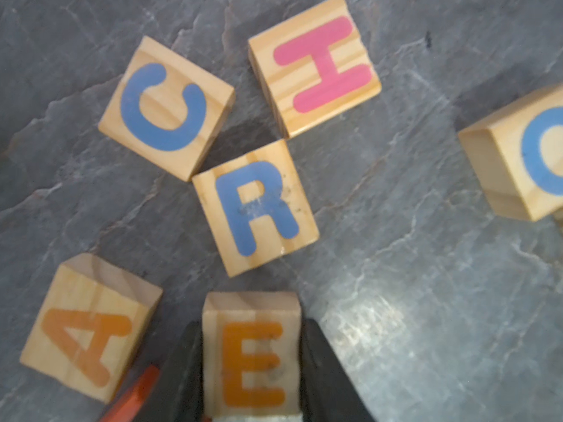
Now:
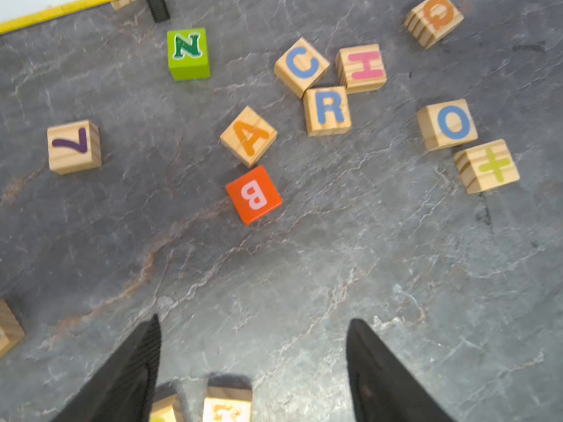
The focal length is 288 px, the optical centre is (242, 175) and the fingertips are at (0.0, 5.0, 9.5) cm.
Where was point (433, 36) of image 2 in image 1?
out of view
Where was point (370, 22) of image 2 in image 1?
out of view
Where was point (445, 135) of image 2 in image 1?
[543, 190]
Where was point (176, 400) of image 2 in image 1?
out of view
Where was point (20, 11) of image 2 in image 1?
out of view
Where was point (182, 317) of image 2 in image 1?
out of view
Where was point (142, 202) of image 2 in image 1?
out of view
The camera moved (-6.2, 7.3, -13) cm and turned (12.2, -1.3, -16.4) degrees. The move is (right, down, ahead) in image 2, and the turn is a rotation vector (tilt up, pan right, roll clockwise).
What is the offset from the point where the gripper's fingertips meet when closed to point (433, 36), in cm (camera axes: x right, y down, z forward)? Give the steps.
Match in image 1: out of view, so can't triangulate
Depth by eye ≈ 22.4 cm
Right of the camera ≈ 14.9 cm
Down from the camera ≈ -10.1 cm
Offset = (right, down, depth) − fingertips = (14.9, -10.1, 22.4) − (0.0, 5.0, 9.5) = (14.9, -15.1, 12.9) cm
Between the fingers? no
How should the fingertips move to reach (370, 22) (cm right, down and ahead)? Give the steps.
Match in image 1: out of view, so can't triangulate
Depth by eye ≈ 23.9 cm
Right of the camera ≈ 10.7 cm
Down from the camera ≈ -11.9 cm
Offset = (right, down, depth) − fingertips = (10.7, -11.9, 23.9) − (0.0, 5.0, 9.5) = (10.7, -16.9, 14.4) cm
Between the fingers? no
